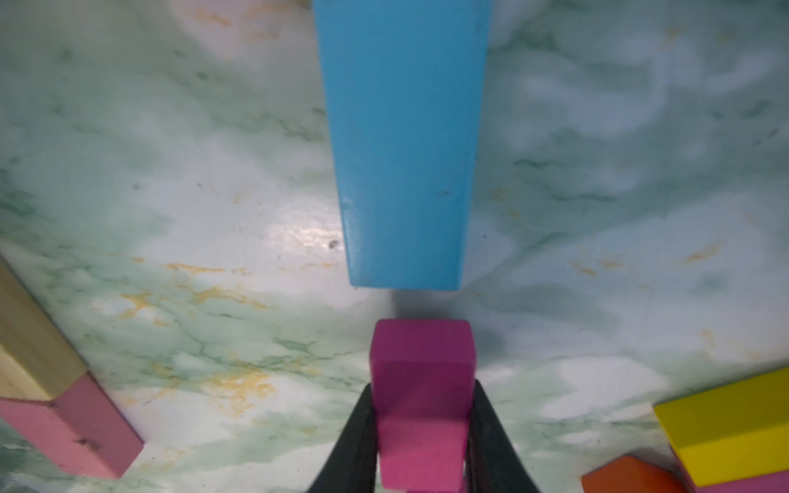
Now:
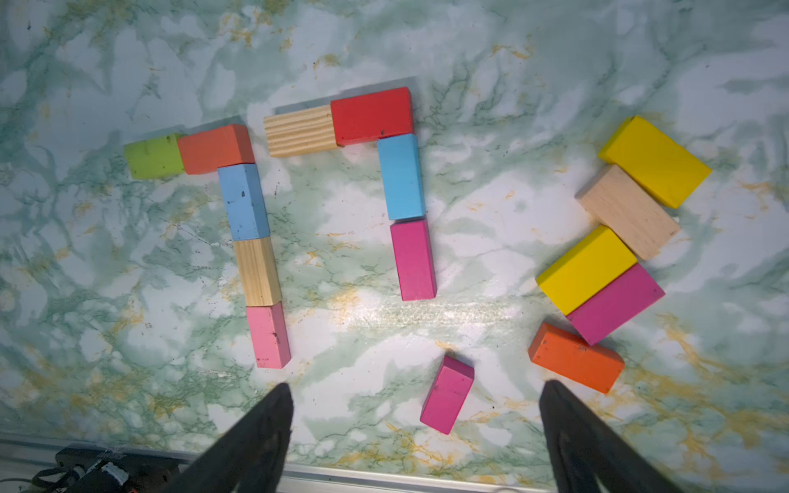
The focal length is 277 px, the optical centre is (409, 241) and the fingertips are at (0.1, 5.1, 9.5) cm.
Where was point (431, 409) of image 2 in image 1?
out of view
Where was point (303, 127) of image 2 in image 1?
out of view
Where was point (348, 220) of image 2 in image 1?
[227, 241]
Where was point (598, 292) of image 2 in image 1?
out of view
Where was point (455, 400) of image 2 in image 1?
out of view
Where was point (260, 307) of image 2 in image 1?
[22, 402]
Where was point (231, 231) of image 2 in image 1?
out of view
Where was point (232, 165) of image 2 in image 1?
out of view
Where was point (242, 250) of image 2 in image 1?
out of view
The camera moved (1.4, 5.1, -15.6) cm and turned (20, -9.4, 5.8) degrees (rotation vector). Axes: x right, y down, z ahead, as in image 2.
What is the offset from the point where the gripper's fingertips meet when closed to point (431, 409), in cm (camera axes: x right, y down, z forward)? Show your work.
In image 1: out of view, so can't triangulate
Depth: about 24.1 cm
Right of the camera: about 1.9 cm
Down from the camera: about 13.8 cm
From the fingertips = (right, down, depth) - fingertips = (1.9, 13.8, 24.1) - (0.1, 5.1, 9.5) = (1.8, 8.7, 14.6) cm
Is that point where the fingertips would close? no
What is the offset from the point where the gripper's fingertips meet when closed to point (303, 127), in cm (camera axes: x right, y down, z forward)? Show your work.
In image 1: out of view, so can't triangulate
Depth: about 21.7 cm
Right of the camera: about -8.4 cm
Down from the camera: about -8.4 cm
From the fingertips = (right, down, depth) - fingertips = (-8.4, -8.4, 21.7) - (0.1, 5.1, 9.5) = (-8.5, -13.5, 12.2) cm
Is that point where the fingertips would close? no
